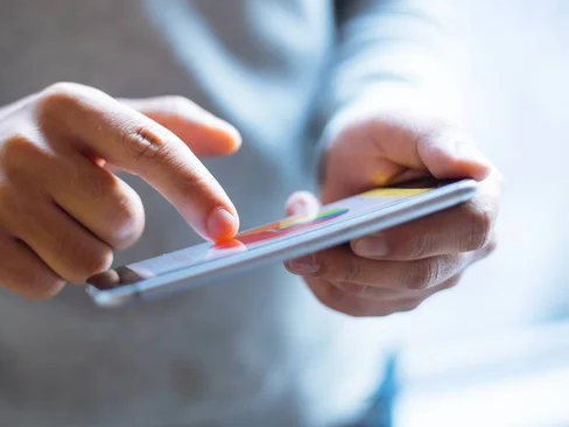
What is the real-world size of the smartphone at [279, 239] at its longest? Answer in a sentence.
Answer: In the real world, the longest dimension of the smartphone at [279, 239] is about 15.3 centimetres.
Can you tell how far the smartphone at [279, 239] is from the camera? Answer in a sentence.
Answer: The camera depth at the smartphone at [279, 239] is 34.9 centimetres.
